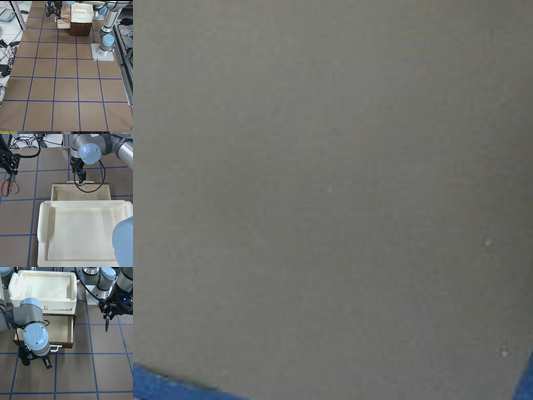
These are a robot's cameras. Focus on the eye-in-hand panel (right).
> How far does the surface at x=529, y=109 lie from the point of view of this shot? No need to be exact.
11 inches
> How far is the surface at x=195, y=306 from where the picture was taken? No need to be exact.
11 inches
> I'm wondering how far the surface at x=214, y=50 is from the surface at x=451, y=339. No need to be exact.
4 inches
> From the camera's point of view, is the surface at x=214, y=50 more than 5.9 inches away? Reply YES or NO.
YES
